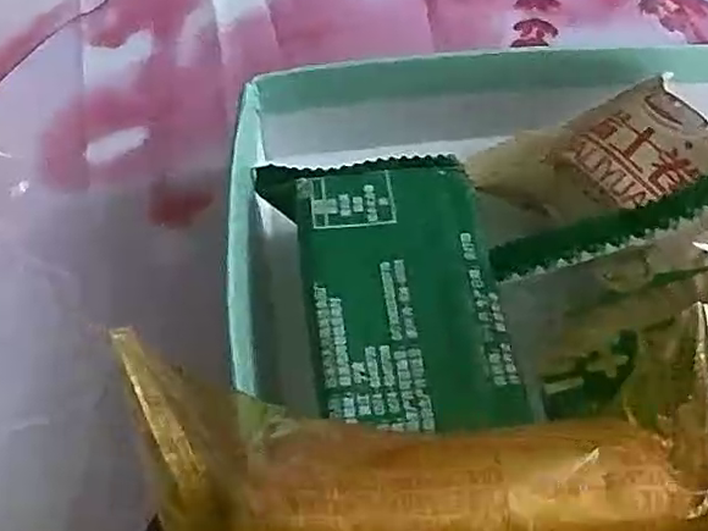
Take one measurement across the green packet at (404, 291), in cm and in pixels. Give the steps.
True size ~ 4.1 cm
Edges: (305, 320), (491, 267)
Apparent size = sqrt((491 - 305)**2 + (320 - 267)**2) = 193 px
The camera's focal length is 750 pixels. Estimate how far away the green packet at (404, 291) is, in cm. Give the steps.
Depth = focal length * true size / apparent size = 750 * 4.1 / 193 = 15.9 cm
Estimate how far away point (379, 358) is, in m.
0.147
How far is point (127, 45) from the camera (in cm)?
22.0
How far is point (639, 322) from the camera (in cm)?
14.6
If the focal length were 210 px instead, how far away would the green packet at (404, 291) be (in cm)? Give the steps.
Depth = focal length * true size / apparent size = 210 * 4.1 / 193 = 4.5 cm
